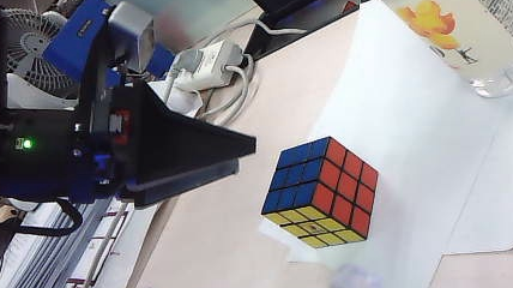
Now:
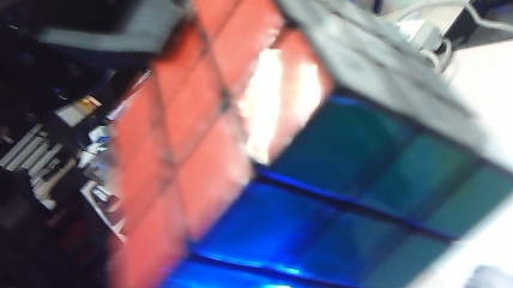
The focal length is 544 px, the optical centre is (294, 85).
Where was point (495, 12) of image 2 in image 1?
[283, 22]
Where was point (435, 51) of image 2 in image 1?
[239, 65]
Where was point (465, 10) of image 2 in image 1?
[257, 25]
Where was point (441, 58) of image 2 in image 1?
[246, 70]
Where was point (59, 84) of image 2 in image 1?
out of view
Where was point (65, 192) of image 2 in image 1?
out of view
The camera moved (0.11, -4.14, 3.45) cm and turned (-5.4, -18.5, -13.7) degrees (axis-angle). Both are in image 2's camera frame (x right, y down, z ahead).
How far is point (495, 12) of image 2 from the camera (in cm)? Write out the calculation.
Same point in image 1: (283, 22)
Lens distortion: small
With the camera's turn undone = (283, 22) rotated by (5.4, 18.5, 13.7) degrees = (487, -14)
Disparity in y = -14 - 12 = -26 px
Pixels from centre = -14 - 85 = -99 px
Depth = (focal length × move down - pixels from centre × move ahead) / disparity = (544 × (-4.14) - (-99) × 3.45) / (-26) = (-2252.16 - (-341.55)) / (-26) = -1910.61 / (-26) = 73.5 cm
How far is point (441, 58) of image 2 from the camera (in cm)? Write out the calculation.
Same point in image 1: (246, 70)
Lens distortion: small
With the camera's turn undone = (246, 70) rotated by (5.4, 18.5, 13.7) degrees = (434, 28)
Disparity in y = 28 - 58 = -30 px
Pixels from centre = 28 - 85 = -57 px
Depth = (focal length × move down - pixels from centre × move ahead) / disparity = (544 × (-4.14) - (-57) × 3.45) / (-30) = (-2252.16 - (-196.65)) / (-30) = -2055.51 / (-30) = 68.5 cm
